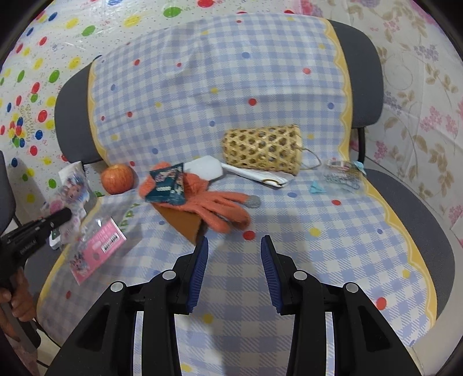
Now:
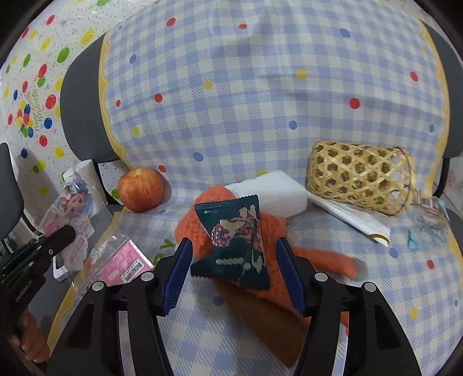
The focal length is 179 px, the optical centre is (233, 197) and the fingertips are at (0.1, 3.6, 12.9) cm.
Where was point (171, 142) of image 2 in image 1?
[138, 143]
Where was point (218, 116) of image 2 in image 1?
[165, 123]
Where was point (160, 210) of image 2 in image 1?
[131, 191]
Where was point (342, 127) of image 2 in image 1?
[246, 119]
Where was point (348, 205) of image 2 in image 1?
[254, 169]
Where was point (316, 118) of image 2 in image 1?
[227, 116]
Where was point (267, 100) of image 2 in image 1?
[194, 110]
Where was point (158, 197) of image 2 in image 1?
[129, 183]
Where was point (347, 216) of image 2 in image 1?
[249, 173]
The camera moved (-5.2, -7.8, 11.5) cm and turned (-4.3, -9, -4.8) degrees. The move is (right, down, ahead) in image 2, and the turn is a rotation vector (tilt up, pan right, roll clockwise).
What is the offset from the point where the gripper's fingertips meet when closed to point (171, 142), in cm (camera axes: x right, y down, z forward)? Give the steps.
In image 1: (138, 143)
Lens distortion: too large to triangulate
Estimated depth: about 23.5 cm
Right of the camera: about -8.8 cm
Down from the camera: about -7.8 cm
Offset = (right, down, depth) - fingertips = (-8.8, -7.8, 23.5) - (0.1, 3.6, 12.9) = (-8.9, -11.4, 10.6) cm
Between the fingers? no
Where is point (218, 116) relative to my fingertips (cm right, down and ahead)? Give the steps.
In image 1: (165, 123)
Lens distortion: too large to triangulate
Estimated depth: about 20.0 cm
Right of the camera: about -1.9 cm
Down from the camera: about -9.7 cm
Offset = (right, down, depth) - fingertips = (-1.9, -9.7, 20.0) - (0.1, 3.6, 12.9) = (-2.0, -13.3, 7.1) cm
Between the fingers? no
